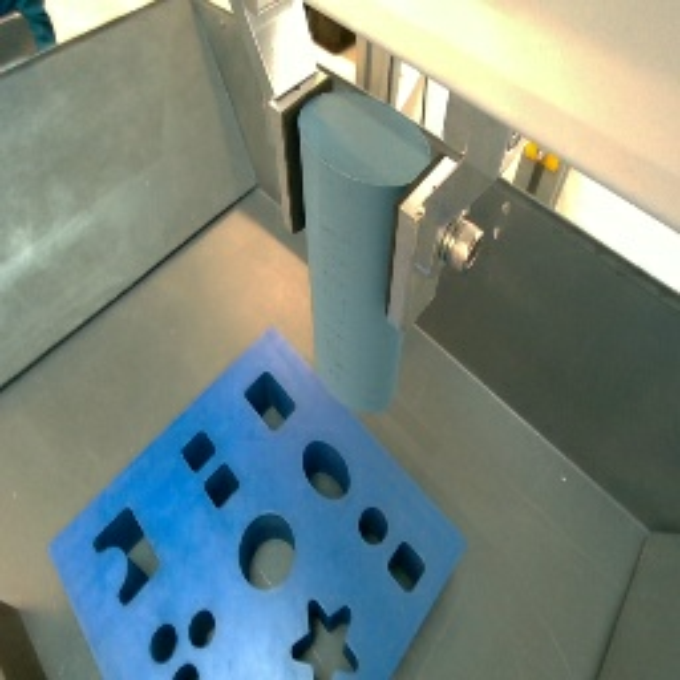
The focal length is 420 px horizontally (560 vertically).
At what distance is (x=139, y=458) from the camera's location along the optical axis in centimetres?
35.0

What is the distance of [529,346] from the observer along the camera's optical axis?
1.250 ft

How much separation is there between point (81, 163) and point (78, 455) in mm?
252

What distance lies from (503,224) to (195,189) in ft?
1.27

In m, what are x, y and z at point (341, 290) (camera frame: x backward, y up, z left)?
(-0.141, 0.012, -0.003)

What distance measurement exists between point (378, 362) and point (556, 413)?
12.08 inches

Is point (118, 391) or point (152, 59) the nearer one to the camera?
point (118, 391)

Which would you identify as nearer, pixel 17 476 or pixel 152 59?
pixel 17 476

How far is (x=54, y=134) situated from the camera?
0.46 m

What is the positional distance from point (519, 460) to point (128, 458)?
383 millimetres

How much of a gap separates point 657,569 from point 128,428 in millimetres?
487

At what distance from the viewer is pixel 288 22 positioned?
4.94 inches

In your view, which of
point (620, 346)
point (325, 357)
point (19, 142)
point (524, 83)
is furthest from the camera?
point (19, 142)

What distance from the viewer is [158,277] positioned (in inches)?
20.18

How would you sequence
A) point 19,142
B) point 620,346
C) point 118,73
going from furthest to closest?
point 118,73 > point 19,142 > point 620,346

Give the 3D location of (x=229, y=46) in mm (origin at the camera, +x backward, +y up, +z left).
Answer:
(-503, 269, 125)

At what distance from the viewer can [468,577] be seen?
1.168 ft

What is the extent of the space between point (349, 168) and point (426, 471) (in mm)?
325

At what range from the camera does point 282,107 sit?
0.412 ft

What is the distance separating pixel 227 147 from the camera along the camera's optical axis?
0.57 m

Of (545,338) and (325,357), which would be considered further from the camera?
(545,338)

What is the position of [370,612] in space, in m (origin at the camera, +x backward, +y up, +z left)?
(-0.298, -0.148, -0.028)

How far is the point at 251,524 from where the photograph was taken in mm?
328
